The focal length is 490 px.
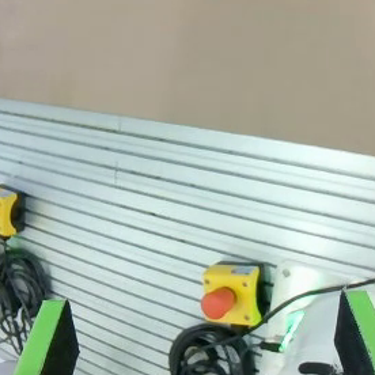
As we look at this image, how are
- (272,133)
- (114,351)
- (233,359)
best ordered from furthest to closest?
(114,351) > (233,359) > (272,133)

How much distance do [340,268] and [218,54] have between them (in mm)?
330

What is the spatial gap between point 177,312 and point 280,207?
0.852 ft

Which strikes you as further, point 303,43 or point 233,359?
point 233,359

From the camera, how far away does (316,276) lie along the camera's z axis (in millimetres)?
663

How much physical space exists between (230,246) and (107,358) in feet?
1.193

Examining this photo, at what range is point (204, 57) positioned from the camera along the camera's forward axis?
0.539m

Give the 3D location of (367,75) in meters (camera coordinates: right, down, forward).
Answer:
(0.177, -0.110, 0.456)

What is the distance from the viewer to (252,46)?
50.8 centimetres

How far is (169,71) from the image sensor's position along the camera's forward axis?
563 millimetres

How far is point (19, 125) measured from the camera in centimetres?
89.5

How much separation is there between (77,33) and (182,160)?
0.242 meters

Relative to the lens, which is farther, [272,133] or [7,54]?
[7,54]

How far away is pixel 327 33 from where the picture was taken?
467mm

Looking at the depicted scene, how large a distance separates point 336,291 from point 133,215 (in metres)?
0.344

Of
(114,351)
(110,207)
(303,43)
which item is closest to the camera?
(303,43)

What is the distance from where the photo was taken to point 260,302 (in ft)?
2.304

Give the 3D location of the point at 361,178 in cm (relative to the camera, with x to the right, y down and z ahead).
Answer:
(22.3, -1.0, 61.1)

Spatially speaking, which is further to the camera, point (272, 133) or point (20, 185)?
point (20, 185)

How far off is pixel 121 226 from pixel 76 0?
373mm

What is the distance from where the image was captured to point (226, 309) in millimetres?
636

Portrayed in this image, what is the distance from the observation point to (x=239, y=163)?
2.263 ft

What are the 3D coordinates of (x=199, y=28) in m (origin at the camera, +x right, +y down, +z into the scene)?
(0.012, -0.177, 0.534)
